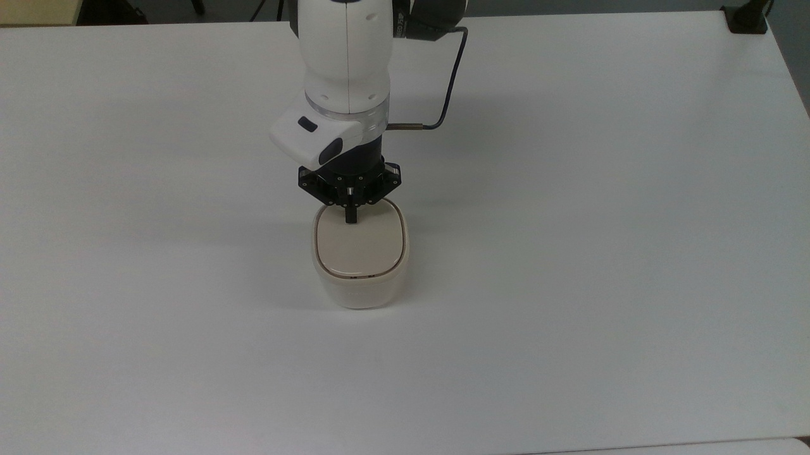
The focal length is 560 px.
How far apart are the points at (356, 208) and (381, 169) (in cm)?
8.6
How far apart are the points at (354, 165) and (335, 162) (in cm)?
2.1
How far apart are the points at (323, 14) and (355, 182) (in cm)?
24.9
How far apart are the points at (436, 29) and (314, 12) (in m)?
0.153
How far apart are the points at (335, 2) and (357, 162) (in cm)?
19.5
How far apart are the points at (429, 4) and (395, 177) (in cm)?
21.3
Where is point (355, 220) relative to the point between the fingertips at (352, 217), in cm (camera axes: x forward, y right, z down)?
-1.0, 0.6, 0.5
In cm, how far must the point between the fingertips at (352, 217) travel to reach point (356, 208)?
3.1
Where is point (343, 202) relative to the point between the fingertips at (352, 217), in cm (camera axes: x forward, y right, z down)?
-4.8, -0.7, -1.8
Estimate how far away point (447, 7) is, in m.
0.560
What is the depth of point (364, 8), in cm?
47.0
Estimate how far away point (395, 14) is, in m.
0.561
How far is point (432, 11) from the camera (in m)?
0.560
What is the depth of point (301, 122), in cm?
56.6
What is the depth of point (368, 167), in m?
0.639
